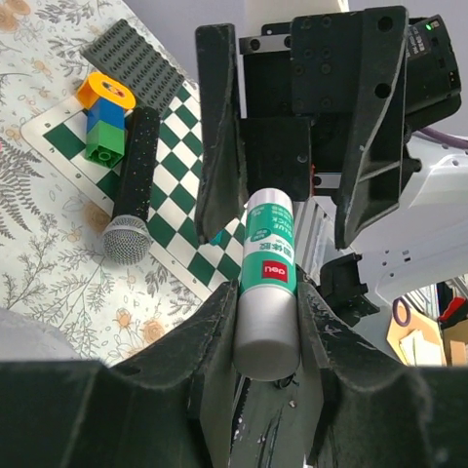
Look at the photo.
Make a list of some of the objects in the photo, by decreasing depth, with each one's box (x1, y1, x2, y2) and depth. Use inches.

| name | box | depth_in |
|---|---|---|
| cardboard box | [386, 309, 447, 366] | 40.3 |
| dark gray textured pad | [82, 20, 184, 116] | 23.8 |
| yellow tape roll | [76, 72, 136, 111] | 20.0 |
| blue toy block | [87, 98, 125, 133] | 19.8 |
| green toy block | [85, 121, 125, 169] | 18.9 |
| green checkered board | [21, 83, 245, 300] | 18.7 |
| black microphone | [102, 106, 161, 265] | 17.1 |

